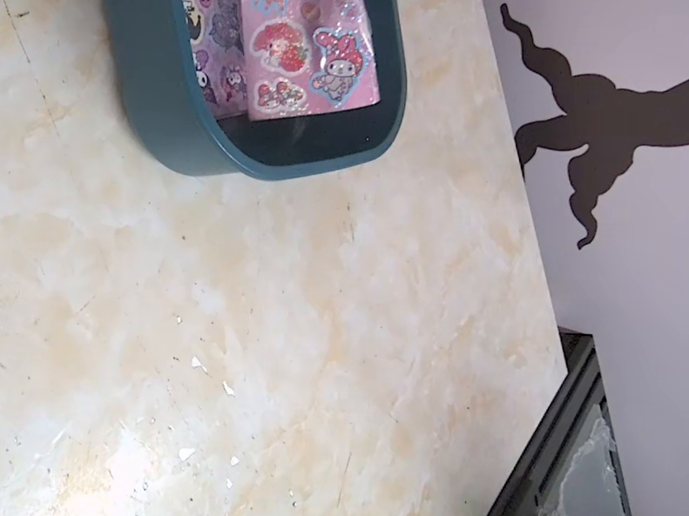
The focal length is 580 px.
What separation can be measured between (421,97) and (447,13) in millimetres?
90

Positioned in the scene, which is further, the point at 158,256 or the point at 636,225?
the point at 636,225

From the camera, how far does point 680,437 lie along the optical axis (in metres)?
0.790

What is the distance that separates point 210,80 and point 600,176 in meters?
0.514

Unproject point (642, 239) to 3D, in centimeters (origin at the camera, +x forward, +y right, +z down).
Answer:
(71.7, 28.0, -1.8)

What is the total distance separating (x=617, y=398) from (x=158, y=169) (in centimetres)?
67.7

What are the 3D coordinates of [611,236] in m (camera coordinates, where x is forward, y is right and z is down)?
(0.729, 0.258, -0.022)

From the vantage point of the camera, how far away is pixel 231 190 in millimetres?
326

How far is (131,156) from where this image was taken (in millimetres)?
270

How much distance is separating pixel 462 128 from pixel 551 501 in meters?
0.347

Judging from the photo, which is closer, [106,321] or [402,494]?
[106,321]

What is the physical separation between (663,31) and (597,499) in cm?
45.2

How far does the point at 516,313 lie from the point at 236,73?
402 millimetres

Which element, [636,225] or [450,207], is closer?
[450,207]

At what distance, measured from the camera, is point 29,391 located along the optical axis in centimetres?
22.0

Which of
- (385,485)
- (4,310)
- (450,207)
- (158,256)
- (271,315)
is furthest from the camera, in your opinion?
(450,207)

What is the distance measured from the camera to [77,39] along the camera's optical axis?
0.246m

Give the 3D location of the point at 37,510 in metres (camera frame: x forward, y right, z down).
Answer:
(0.222, -0.128, 0.101)

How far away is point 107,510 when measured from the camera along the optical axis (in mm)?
251

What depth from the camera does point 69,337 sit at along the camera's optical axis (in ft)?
0.776

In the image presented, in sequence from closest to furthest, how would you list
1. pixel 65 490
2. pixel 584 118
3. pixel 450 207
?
pixel 65 490, pixel 450 207, pixel 584 118

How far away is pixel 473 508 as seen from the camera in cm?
54.1

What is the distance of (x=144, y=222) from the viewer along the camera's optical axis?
274 millimetres
